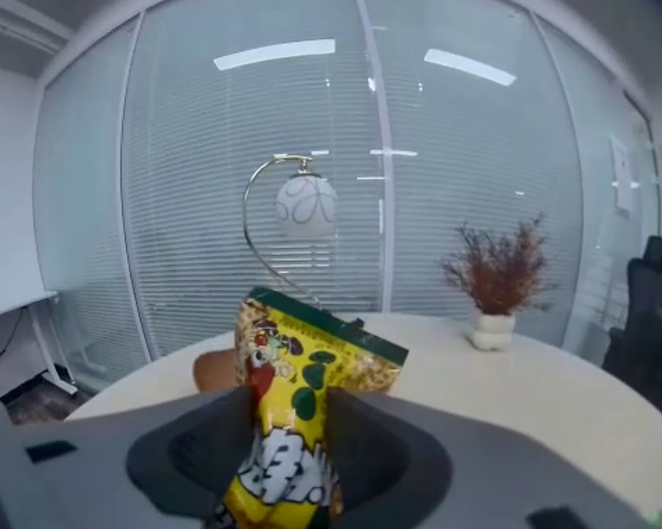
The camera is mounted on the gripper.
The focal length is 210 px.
Query: Estimate, in the real 3D scene, the distance from the brown bowl at 213,368 to the surface at 252,128. Answer in centimetres.
Result: 74cm
Query: which of the brown bowl at 213,368 and the surface at 417,213 does the camera see from farther away
Result: the surface at 417,213
Query: Tell me the distance between the surface at 388,333 and the surface at 233,200. Answer in centimetres.
Result: 64cm
